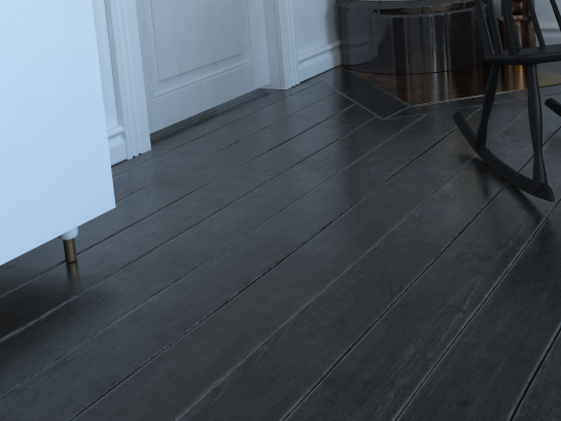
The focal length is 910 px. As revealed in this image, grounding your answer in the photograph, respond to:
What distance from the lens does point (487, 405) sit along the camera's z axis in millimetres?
1573

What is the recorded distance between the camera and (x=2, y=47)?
194 centimetres

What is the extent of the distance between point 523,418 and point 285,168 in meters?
1.49

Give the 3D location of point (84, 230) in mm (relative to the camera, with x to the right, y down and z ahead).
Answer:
(-526, 47, 2536)

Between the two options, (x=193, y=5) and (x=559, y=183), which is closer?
(x=559, y=183)

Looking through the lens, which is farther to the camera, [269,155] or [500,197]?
[269,155]

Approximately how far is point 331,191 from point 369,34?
1640mm

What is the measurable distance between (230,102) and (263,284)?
1838 millimetres

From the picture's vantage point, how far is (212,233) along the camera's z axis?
7.96 ft

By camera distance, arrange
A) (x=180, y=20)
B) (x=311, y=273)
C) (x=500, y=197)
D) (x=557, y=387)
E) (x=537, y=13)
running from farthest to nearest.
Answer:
1. (x=537, y=13)
2. (x=180, y=20)
3. (x=500, y=197)
4. (x=311, y=273)
5. (x=557, y=387)

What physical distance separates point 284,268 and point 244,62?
1810mm

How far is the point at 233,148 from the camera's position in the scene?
316 cm

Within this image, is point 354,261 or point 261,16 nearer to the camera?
point 354,261

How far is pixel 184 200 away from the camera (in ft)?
8.83

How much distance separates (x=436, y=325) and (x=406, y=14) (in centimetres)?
239

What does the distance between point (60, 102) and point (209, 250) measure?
0.52 m

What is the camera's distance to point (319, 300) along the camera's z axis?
2.00 meters

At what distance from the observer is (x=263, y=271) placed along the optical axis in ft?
7.10

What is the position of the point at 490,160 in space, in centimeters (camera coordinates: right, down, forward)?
(63, -15, 271)

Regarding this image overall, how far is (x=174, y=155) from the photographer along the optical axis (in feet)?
10.3

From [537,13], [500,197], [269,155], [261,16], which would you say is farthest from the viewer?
[537,13]

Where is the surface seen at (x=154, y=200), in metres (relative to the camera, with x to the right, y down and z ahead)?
(-0.37, -0.03, 2.72)

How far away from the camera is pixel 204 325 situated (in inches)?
76.6
